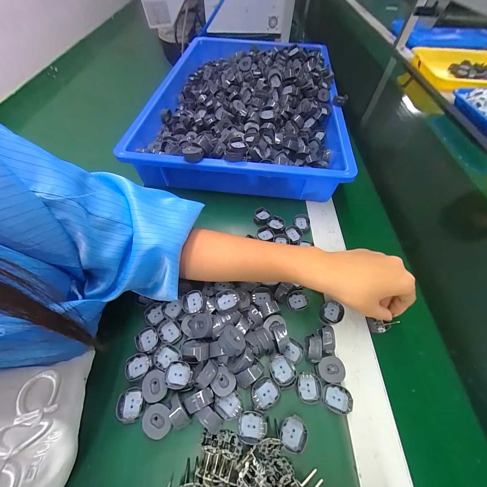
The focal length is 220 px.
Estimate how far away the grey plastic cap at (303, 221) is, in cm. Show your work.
Edge pixels: (303, 214), (303, 230)
Physical size ≈ 2.7 cm
Size in the image = 230 − 214 = 16 px
Distance from the camera = focal length × physical size / size in the image = 220 × 2.7 / 16 = 37.1 cm
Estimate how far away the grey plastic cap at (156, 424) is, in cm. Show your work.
Edge pixels: (156, 403), (156, 440)
Physical size ≈ 3.6 cm
Size in the image = 440 − 403 = 37 px
Distance from the camera = focal length × physical size / size in the image = 220 × 3.6 / 37 = 21.4 cm
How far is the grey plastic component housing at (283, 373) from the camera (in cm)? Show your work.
Edge pixels: (283, 355), (283, 388)
Physical size ≈ 3.5 cm
Size in the image = 388 − 355 = 33 px
Distance from the camera = focal length × physical size / size in the image = 220 × 3.5 / 33 = 23.3 cm
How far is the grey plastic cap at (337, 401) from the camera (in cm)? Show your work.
Edge pixels: (322, 399), (352, 399)
Physical size ≈ 3.2 cm
Size in the image = 352 − 322 = 30 px
Distance from the camera = focal length × physical size / size in the image = 220 × 3.2 / 30 = 23.5 cm
